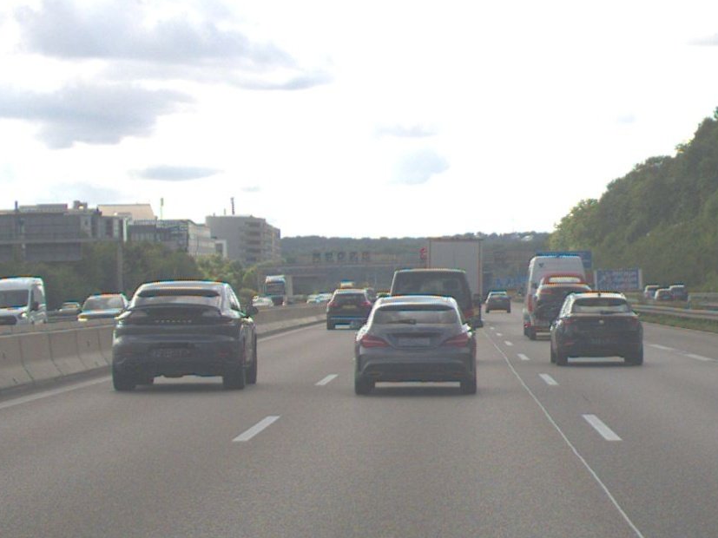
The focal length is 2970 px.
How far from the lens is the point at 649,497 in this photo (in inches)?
823

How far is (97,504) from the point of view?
67.7 feet

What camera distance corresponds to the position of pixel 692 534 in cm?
1806

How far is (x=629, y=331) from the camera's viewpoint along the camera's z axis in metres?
57.5

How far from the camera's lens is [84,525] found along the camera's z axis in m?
18.9

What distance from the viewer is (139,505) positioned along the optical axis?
68.0ft

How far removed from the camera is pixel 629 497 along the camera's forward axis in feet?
68.7

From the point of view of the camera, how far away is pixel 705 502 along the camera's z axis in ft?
67.4

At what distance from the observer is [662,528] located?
18.4 m
